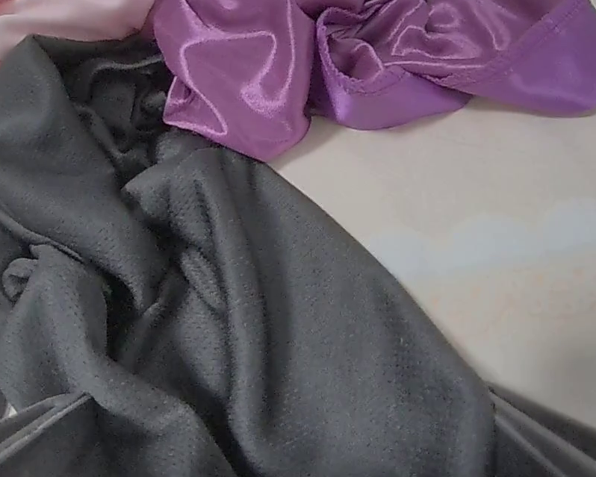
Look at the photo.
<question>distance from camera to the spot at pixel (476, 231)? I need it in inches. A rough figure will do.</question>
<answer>4 in from the camera.</answer>
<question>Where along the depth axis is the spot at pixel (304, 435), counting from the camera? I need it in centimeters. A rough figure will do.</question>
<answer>The depth is 9 cm.</answer>
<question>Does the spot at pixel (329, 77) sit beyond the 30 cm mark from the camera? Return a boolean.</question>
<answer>false</answer>
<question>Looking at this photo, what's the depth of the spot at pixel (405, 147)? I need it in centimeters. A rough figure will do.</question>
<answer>Roughly 13 cm from the viewpoint.</answer>
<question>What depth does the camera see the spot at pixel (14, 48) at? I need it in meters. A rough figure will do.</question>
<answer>About 0.11 m.</answer>
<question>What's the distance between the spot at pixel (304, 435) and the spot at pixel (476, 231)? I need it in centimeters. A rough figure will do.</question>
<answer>Estimated: 7 cm.</answer>
